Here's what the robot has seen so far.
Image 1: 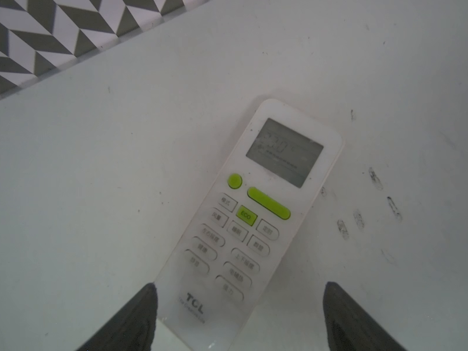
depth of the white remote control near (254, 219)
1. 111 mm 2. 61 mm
1
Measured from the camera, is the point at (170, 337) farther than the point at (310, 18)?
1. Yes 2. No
2
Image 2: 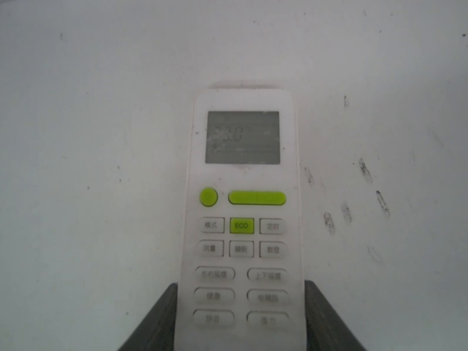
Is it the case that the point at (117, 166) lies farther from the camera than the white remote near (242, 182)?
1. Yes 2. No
1
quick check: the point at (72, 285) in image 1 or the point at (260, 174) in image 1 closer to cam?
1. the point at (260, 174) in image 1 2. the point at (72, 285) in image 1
1
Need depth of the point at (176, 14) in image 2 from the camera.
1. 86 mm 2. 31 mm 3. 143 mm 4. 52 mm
3
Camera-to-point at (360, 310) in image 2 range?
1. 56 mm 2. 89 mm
2
